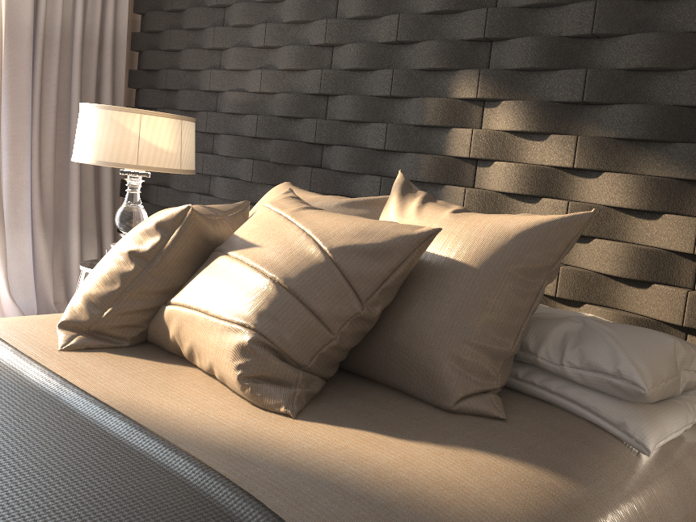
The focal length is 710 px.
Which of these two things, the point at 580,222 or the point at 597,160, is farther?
the point at 597,160

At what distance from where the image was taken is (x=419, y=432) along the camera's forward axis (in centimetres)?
139

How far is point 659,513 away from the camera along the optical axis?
4.39 feet

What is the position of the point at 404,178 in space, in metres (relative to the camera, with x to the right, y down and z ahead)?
(0.16, -0.24, 2.01)

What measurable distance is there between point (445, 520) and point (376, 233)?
2.18 ft

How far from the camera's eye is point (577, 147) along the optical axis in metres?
2.06

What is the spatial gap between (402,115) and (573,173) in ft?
2.50

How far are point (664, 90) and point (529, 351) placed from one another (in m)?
0.85

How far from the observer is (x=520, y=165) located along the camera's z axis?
7.25 ft

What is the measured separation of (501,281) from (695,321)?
0.65 meters

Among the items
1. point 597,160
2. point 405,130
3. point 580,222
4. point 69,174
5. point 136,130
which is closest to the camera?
point 580,222

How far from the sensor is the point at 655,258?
6.26 ft

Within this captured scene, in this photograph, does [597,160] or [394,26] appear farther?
[394,26]

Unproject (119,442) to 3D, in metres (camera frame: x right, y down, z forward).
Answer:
(-0.36, 0.29, 1.21)

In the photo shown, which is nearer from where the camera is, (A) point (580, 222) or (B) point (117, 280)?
(A) point (580, 222)

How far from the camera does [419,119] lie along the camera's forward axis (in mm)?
2527

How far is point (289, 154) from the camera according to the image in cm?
306

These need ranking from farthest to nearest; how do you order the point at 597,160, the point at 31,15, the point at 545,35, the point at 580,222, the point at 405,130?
the point at 31,15
the point at 405,130
the point at 545,35
the point at 597,160
the point at 580,222

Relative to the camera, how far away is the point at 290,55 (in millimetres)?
3034

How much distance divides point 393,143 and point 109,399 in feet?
4.90

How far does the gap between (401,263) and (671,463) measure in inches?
28.7

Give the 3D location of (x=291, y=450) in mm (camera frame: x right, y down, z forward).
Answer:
(-97, 330, 1268)

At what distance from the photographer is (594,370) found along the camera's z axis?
1568 mm
